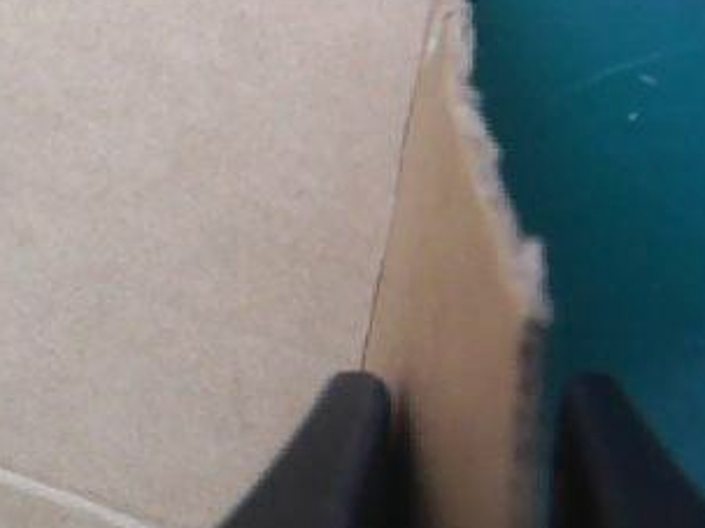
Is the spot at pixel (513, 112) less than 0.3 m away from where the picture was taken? yep
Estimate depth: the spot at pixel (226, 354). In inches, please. I'd estimate 6.8 in.
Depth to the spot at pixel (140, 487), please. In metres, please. It's about 0.187 m away.
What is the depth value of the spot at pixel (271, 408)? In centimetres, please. Approximately 17.3 cm.
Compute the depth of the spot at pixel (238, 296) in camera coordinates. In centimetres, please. 16.9 cm, roughly.
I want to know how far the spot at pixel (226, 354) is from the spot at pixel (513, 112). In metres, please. It comes to 0.058 m.
